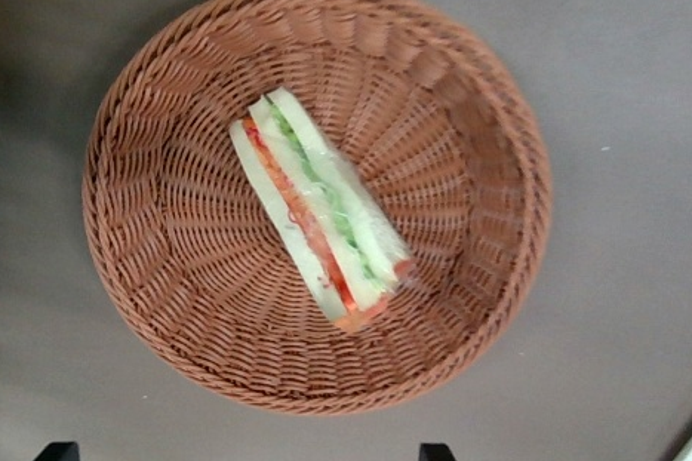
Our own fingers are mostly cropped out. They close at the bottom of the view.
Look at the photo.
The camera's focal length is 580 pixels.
The off-center distance of the basket seen at x=433, y=122 from the gripper centerline is 0.101 m to the right.
The approach-axis offset between the TCP and the basket seen at x=433, y=122 is 0.226 m.
In the gripper's camera frame, the direction toward the basket seen at x=433, y=122 is up.
